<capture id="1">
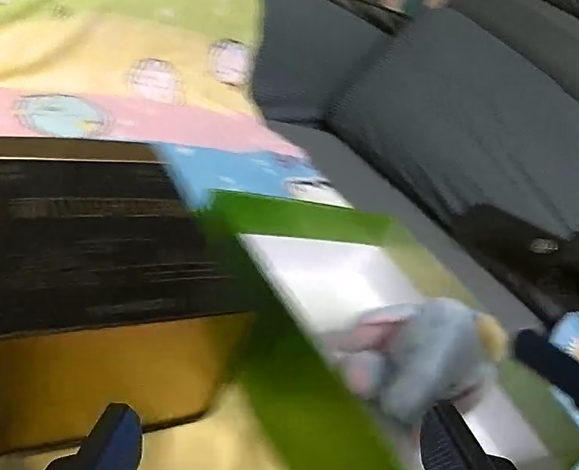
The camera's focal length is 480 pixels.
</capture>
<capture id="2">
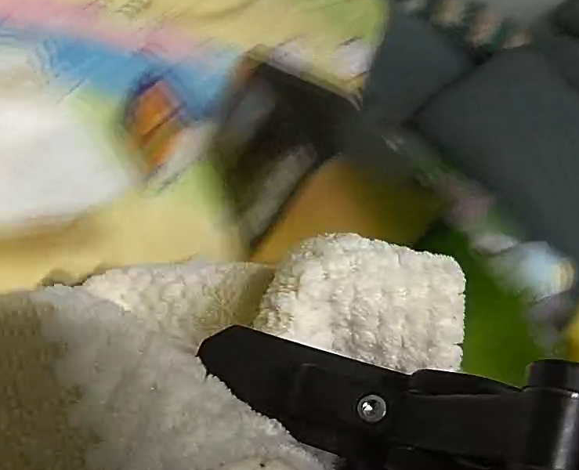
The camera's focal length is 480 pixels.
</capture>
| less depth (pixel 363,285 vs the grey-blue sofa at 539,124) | Pixel 363,285 |
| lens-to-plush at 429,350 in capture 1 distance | 27.6 cm |
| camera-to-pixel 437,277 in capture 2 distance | 11.9 cm |
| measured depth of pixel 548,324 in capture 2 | 31.8 cm |
